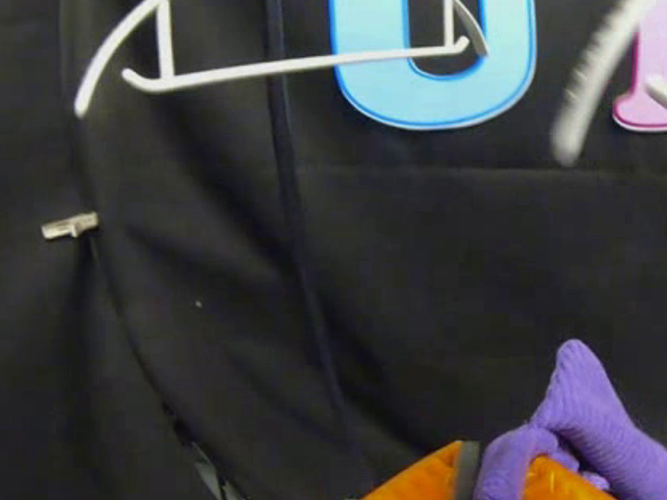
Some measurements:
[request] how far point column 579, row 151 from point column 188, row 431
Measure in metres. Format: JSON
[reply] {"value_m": 1.047}
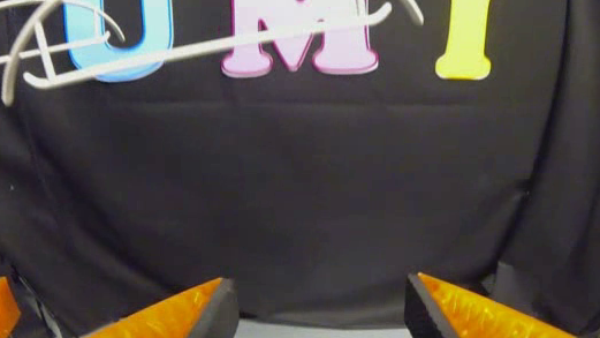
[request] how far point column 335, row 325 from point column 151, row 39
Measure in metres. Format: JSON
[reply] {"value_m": 1.207}
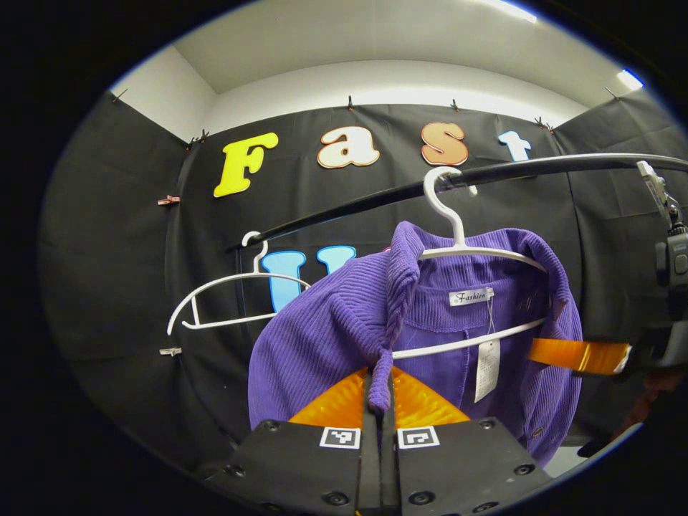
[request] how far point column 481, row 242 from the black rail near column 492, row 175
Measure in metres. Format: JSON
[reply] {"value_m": 0.083}
